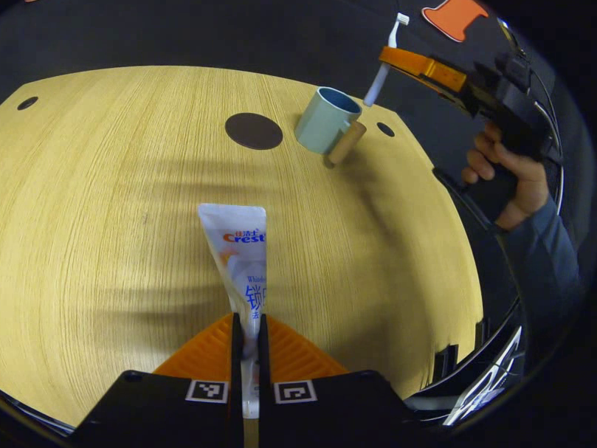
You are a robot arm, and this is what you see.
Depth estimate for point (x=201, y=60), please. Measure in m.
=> About 0.361m.
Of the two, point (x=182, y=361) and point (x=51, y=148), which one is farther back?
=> Point (x=51, y=148).
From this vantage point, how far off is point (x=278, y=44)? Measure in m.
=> About 0.355m.
